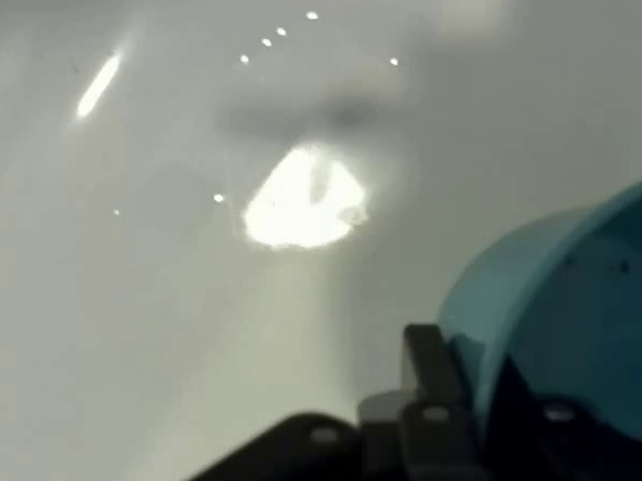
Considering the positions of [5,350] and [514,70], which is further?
[5,350]

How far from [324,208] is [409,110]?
3.8 centimetres

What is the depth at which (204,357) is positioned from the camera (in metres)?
0.251

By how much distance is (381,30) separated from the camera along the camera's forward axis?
0.236 m

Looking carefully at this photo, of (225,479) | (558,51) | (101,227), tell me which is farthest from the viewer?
(101,227)

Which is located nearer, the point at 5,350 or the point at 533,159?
the point at 533,159

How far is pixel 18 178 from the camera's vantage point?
0.830 ft

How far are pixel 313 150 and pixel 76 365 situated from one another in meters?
0.104

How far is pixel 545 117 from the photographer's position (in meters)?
0.232

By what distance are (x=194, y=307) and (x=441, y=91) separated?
3.95 inches

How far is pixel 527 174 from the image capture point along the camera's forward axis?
234 mm

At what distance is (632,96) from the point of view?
0.750 feet

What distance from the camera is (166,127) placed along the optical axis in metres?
0.246

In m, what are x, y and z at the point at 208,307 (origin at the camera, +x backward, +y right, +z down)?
(-0.250, -0.036, 0.021)

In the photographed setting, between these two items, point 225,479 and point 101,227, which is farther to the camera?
point 101,227

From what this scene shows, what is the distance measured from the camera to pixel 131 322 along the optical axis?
25.3cm

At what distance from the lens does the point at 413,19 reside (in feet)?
0.769

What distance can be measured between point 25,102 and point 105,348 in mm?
82

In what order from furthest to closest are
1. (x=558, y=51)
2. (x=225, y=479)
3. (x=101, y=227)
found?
(x=101, y=227), (x=558, y=51), (x=225, y=479)

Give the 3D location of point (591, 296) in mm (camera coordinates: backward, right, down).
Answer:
(-202, 69, 14)

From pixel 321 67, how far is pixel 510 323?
0.411 ft

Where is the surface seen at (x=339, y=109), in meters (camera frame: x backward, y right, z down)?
(-0.239, 0.005, -0.039)

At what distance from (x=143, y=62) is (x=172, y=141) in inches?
0.99
